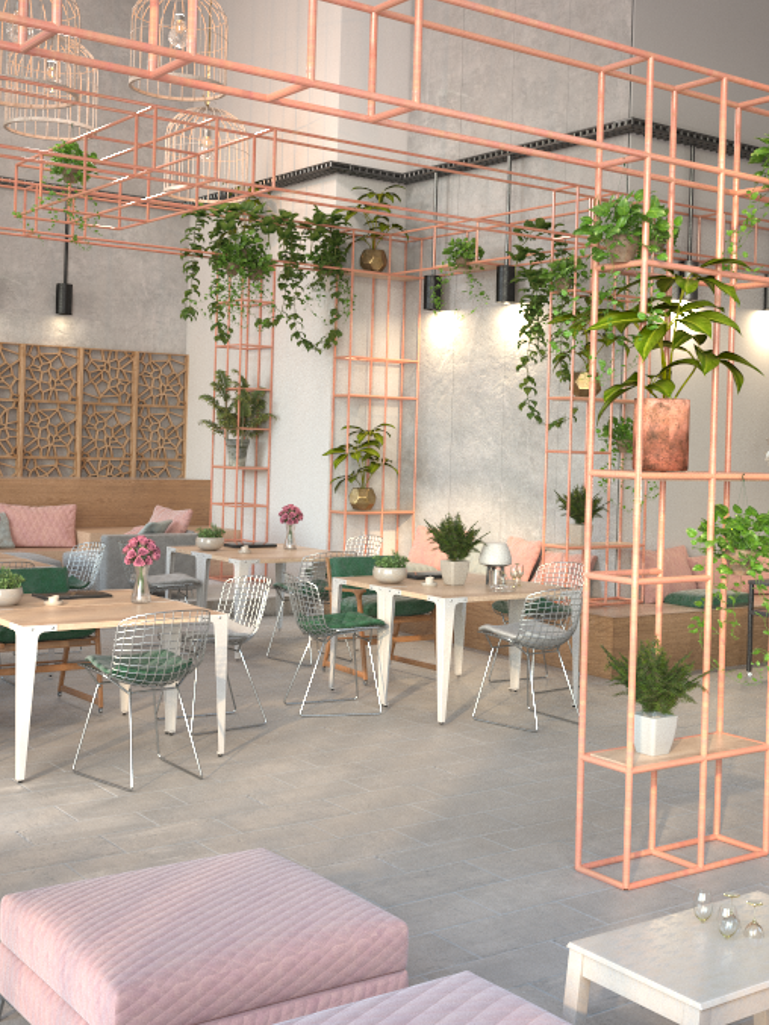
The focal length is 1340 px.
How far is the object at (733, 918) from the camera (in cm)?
399.5
